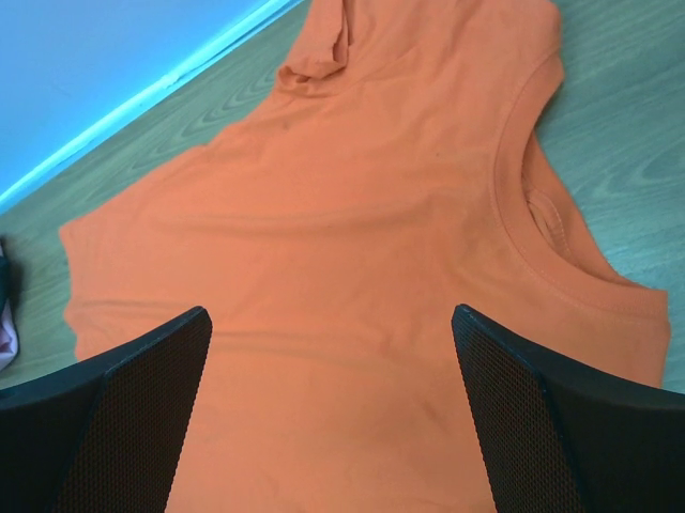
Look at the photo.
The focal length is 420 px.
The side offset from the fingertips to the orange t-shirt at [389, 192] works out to 1.7 in to the right.
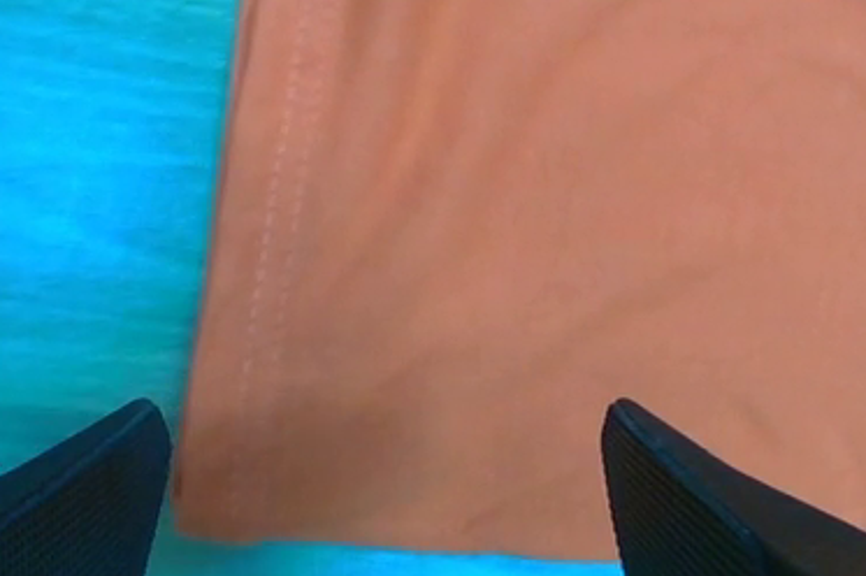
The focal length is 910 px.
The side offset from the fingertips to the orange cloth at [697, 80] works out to 3.0 in to the right.
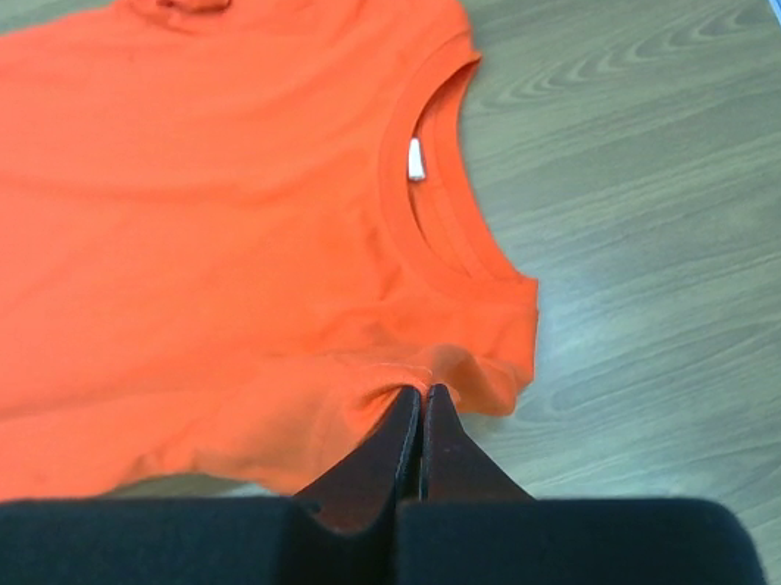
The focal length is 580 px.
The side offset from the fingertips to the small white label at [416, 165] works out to 0.5 in to the left.
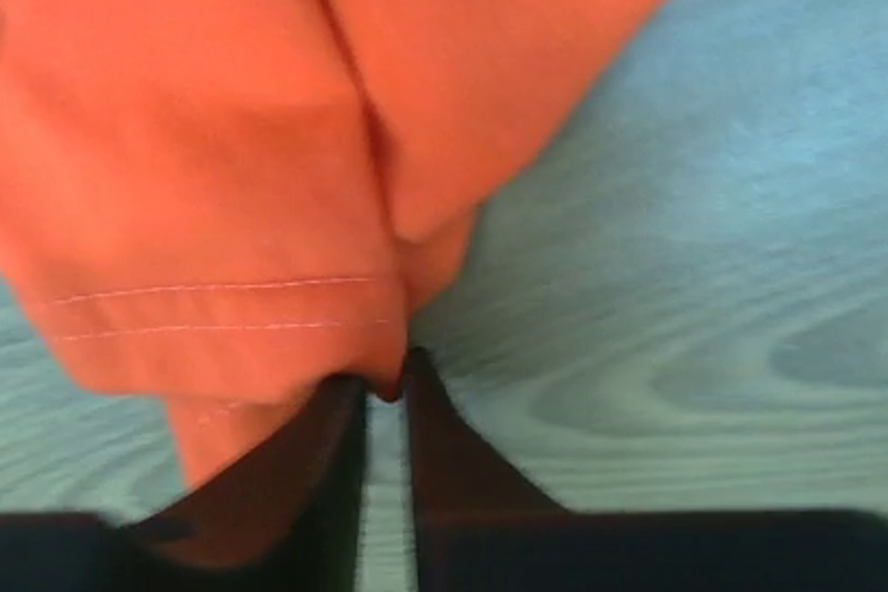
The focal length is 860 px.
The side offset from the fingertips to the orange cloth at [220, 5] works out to 0.9 in to the left.
